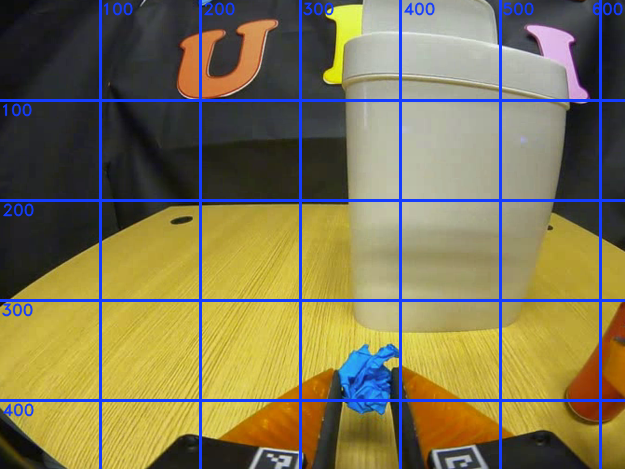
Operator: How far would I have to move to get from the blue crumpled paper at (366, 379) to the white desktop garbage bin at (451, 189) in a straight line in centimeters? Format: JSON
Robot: {"answer_cm": 15.4}
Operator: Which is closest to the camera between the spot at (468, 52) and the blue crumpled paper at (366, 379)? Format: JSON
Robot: {"answer": "blue crumpled paper at (366, 379)"}
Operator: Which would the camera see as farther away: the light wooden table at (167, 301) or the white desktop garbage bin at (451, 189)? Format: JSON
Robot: {"answer": "light wooden table"}
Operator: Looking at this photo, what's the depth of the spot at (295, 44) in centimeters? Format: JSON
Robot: {"answer_cm": 60.4}
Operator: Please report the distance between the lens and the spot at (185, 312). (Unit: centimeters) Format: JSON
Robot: {"answer_cm": 29.8}
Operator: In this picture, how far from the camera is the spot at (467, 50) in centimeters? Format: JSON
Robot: {"answer_cm": 14.8}
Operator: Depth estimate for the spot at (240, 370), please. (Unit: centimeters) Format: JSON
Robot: {"answer_cm": 21.8}
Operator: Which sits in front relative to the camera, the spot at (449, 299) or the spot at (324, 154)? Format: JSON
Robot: {"answer": "spot at (449, 299)"}
